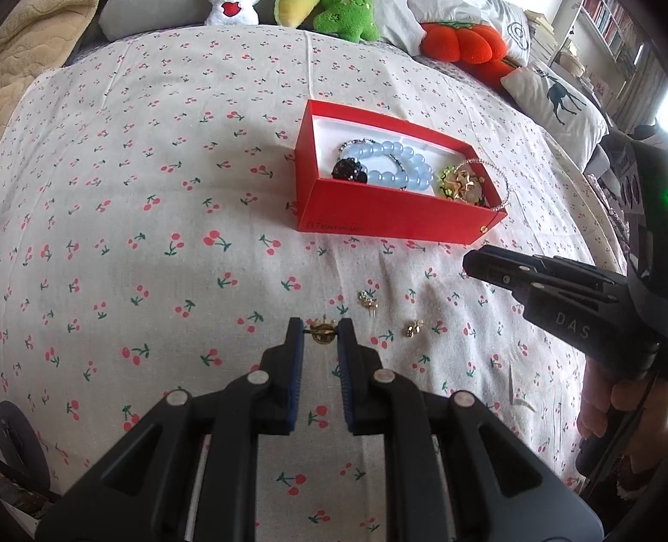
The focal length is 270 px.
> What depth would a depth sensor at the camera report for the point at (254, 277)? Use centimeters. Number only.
15.9
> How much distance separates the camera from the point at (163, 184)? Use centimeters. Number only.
16.7
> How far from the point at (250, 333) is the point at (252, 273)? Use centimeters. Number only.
3.8
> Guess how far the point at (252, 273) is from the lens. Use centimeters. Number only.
15.9
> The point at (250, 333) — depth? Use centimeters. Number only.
14.5
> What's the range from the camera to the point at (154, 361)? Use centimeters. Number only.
11.9
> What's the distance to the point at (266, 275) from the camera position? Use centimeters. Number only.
16.3
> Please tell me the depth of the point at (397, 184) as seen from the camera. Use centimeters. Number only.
18.6
